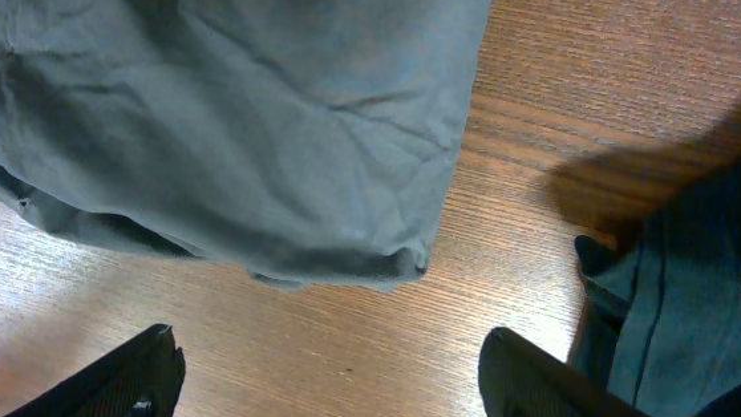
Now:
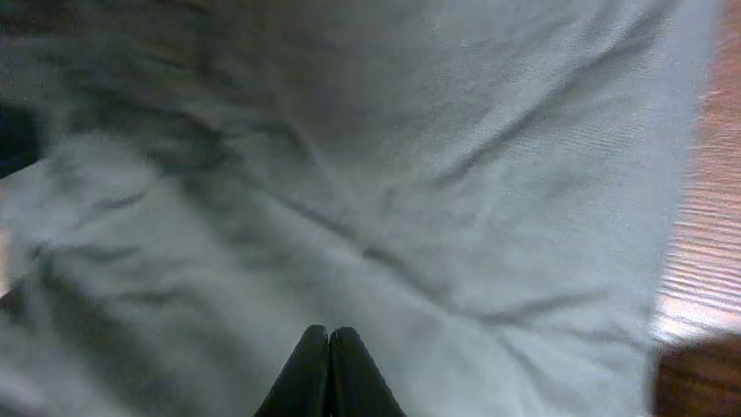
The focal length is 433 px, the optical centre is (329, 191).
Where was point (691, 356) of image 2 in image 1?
[594, 168]
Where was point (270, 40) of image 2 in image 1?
out of view
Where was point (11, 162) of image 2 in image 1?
moved
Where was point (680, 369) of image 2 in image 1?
[586, 179]
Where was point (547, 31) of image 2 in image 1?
out of view
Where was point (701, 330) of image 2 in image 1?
[604, 147]
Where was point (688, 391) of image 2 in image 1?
[589, 195]
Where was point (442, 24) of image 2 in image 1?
out of view
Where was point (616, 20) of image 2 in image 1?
out of view
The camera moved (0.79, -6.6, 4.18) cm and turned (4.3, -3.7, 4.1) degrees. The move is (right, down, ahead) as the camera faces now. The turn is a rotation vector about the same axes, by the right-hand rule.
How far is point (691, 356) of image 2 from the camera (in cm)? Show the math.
Match in image 1: (594, 168)
Lens distortion: small
Without the rotation = (594, 168) rotated by (-4.3, 3.7, -4.1) degrees = (632, 180)
Disparity in y = 180 - 356 = -176 px
Pixels from centre = 180 - 191 = -11 px
Depth = (focal length · move down - pixels from centre · move ahead) / disparity = (433 · (-6.6) - (-11) · 4.18) / (-176) = (-2857.8 - (-45.98)) / (-176) = -2811.82 / (-176) = 16.0 cm
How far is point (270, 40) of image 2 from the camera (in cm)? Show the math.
Match in image 1: out of view, so can't triangulate
Estimated depth ≈ 18.4 cm
